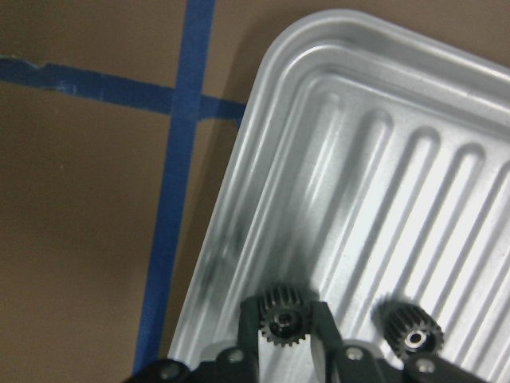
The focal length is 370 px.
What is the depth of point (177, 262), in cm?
15.3
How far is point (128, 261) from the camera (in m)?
0.15
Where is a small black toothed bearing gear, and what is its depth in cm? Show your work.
Position in the image: (284, 309)
Endpoints: (282, 284), (286, 344)
Span in the image = sqrt((286 - 282)**2 + (344 - 284)**2) = 60 px
True span ~ 2.3 cm
Depth = focal length * true span / span in the image = 370 * 2.3 / 60 = 14.2 cm
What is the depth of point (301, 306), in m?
0.14
